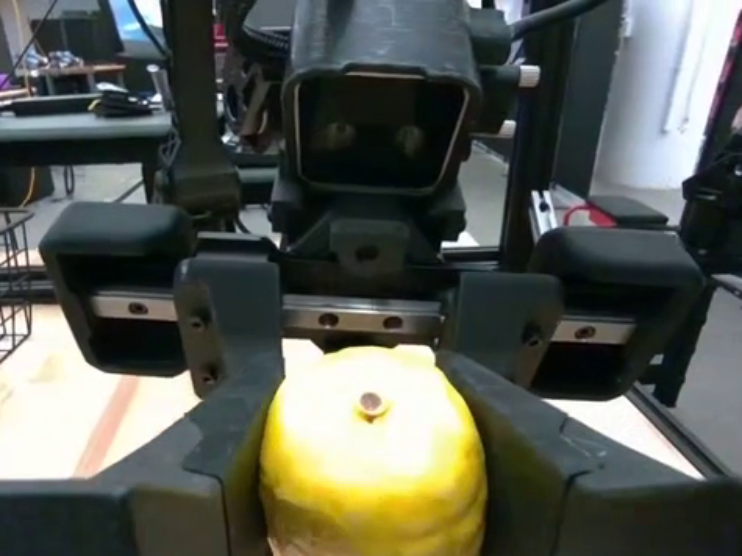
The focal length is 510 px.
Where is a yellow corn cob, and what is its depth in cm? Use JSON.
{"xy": [375, 453], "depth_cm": 7.3}
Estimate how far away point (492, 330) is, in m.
0.133
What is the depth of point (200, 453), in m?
0.064
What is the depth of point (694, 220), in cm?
58.1
